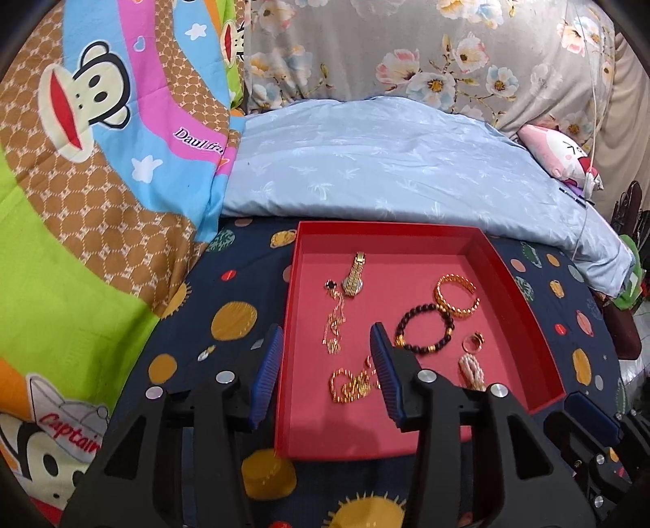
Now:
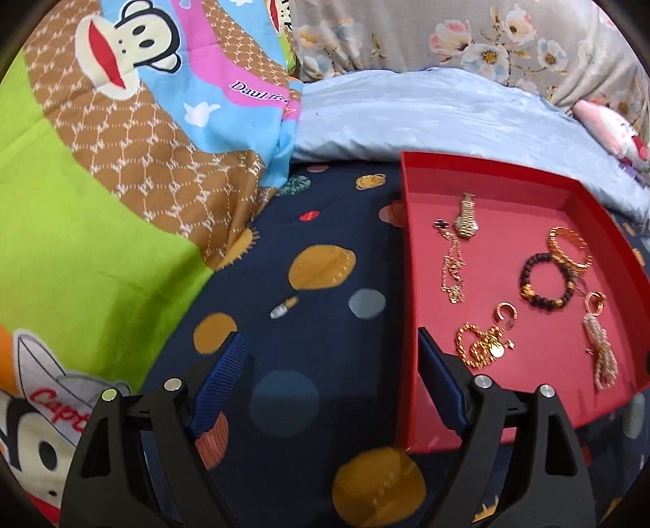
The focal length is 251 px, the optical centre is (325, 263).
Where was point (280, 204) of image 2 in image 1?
[208, 261]
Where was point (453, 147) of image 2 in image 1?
[360, 203]
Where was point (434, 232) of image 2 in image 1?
[323, 292]
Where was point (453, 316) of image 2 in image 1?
[328, 364]
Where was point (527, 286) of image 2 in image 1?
[400, 337]
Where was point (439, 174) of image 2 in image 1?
[337, 237]
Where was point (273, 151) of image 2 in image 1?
[204, 210]
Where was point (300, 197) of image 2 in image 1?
[224, 255]
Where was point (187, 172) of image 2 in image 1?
[135, 233]
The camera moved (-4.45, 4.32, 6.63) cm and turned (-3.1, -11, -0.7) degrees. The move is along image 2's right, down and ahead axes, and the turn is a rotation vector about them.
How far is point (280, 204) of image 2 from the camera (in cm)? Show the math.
Same point in image 1: (208, 261)
Lens distortion: too large to triangulate
Estimated depth: about 27.2 cm
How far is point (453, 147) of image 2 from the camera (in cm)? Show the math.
Same point in image 1: (360, 203)
Lens distortion: too large to triangulate
Estimated depth: about 25.8 cm
